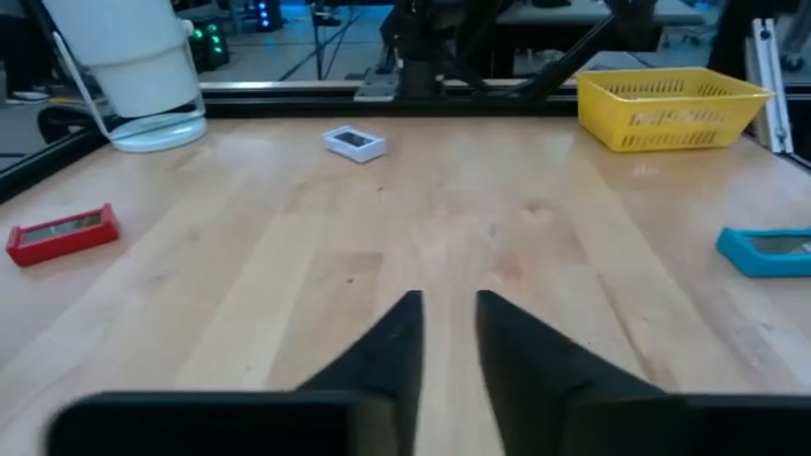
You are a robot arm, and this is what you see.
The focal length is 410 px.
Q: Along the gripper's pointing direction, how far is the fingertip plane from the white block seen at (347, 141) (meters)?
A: 0.354 meters
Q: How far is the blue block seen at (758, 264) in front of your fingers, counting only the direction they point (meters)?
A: 0.133 meters
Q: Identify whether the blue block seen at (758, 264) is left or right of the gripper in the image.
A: right
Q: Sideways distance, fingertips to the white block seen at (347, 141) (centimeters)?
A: left 7.7 centimeters
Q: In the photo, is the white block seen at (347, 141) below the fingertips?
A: no
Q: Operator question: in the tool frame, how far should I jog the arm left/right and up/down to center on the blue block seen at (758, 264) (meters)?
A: right 0.205 meters / down 0.048 meters
